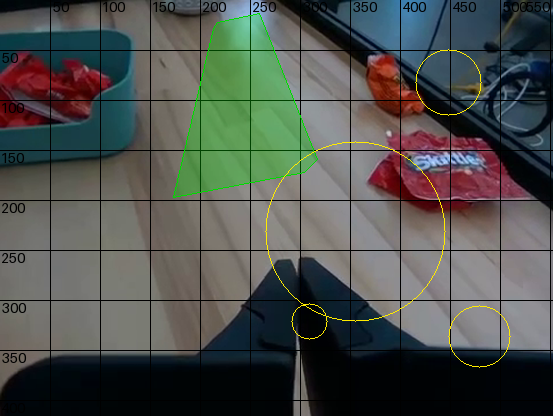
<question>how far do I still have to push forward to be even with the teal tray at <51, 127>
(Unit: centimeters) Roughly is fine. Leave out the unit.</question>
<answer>16</answer>
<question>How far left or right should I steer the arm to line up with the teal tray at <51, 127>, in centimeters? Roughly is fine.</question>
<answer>left by 15</answer>
